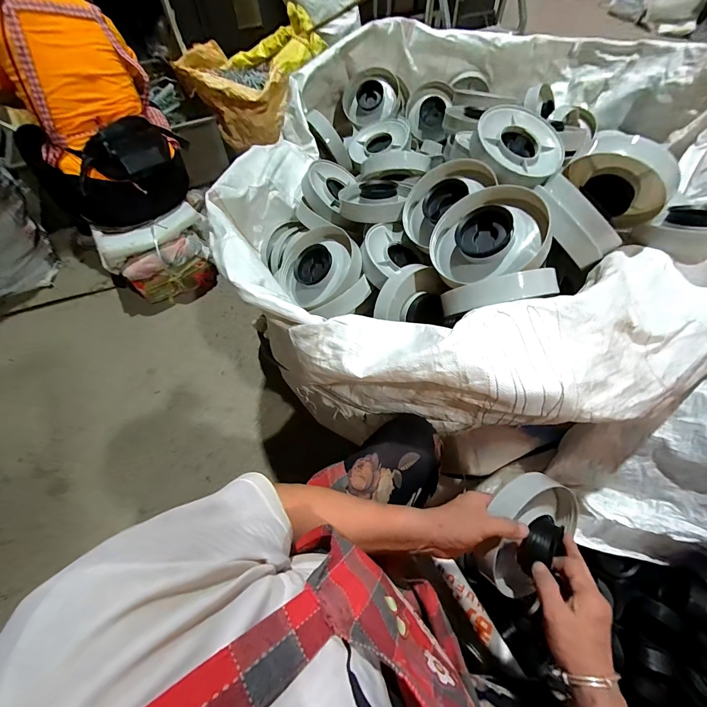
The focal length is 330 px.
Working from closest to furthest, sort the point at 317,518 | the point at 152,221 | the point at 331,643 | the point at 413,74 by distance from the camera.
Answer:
the point at 331,643 → the point at 317,518 → the point at 413,74 → the point at 152,221

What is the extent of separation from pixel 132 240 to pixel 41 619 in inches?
50.10

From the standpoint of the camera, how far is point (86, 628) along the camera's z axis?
0.460ft

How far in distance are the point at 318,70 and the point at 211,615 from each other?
110.0cm

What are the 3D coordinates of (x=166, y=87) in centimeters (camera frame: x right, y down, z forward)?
(-99.6, -141.7, 178.4)

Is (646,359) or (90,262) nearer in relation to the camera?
(646,359)

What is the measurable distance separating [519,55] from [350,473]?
1.358m

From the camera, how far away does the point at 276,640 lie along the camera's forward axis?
0.178 meters

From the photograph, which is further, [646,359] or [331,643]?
[646,359]

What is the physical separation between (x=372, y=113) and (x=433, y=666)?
45.86 inches

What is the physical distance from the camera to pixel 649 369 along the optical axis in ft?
1.468

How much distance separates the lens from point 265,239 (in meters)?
0.757

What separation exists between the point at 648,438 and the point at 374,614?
550mm

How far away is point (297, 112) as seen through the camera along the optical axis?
0.799 m

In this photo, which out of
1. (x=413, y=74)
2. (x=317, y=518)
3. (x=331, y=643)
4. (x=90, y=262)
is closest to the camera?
(x=331, y=643)

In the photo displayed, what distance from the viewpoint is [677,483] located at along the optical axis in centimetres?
54.1

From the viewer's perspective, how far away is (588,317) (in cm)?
40.3

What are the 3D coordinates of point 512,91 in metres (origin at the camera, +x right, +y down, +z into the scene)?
(0.544, -0.894, 1.141)

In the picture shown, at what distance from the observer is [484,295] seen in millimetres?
448

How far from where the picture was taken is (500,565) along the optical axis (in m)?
0.483

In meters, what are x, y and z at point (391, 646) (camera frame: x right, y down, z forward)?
(0.028, 0.220, 0.251)

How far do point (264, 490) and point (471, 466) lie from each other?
1.526 ft

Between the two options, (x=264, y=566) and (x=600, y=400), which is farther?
(x=600, y=400)
